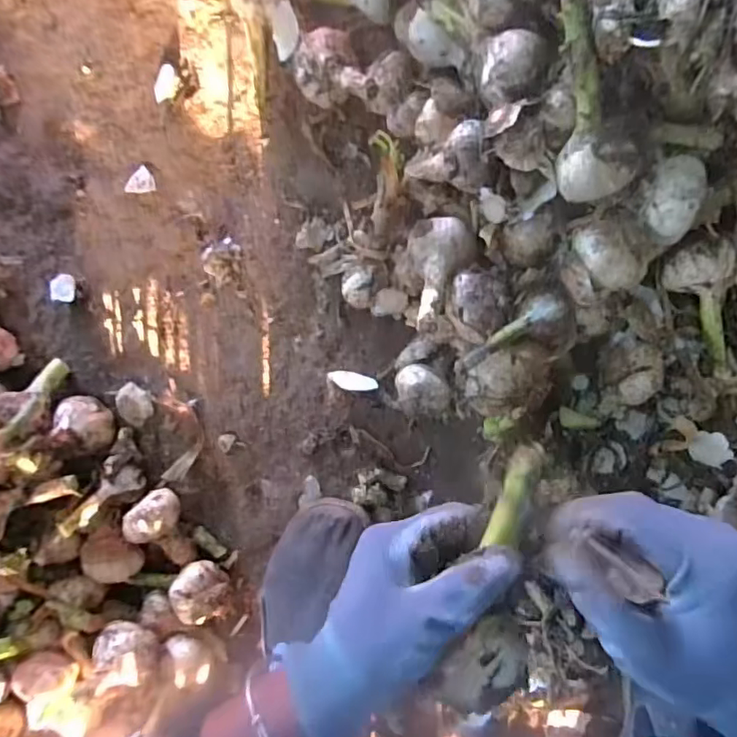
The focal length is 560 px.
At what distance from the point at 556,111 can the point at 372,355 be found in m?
0.24

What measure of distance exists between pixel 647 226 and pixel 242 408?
1.184ft

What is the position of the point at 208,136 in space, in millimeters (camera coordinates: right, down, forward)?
(-145, -208, 537)

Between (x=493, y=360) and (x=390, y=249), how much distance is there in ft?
0.41

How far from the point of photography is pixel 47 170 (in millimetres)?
558

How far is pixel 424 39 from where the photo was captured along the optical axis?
42.2cm

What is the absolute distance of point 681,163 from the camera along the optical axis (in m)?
0.37

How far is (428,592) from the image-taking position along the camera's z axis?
0.25 metres

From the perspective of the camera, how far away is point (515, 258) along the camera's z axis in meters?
0.42

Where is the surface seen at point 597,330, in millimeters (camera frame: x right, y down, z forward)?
(171, -26, 420)

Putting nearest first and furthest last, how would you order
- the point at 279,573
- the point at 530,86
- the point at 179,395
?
the point at 530,86
the point at 279,573
the point at 179,395

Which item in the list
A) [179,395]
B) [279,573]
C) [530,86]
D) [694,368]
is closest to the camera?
[530,86]

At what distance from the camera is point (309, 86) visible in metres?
0.48

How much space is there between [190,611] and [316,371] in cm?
24.4

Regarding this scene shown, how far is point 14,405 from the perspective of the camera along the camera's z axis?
0.51 m

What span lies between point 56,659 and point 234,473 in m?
0.21

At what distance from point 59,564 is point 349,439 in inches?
11.58

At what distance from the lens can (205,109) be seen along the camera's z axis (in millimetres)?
535

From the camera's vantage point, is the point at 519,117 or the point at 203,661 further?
the point at 203,661

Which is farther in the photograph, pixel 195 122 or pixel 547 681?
pixel 195 122

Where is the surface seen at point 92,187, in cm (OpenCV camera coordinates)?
(-25.9, -16.7, 55.5)

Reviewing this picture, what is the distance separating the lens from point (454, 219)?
0.42 metres
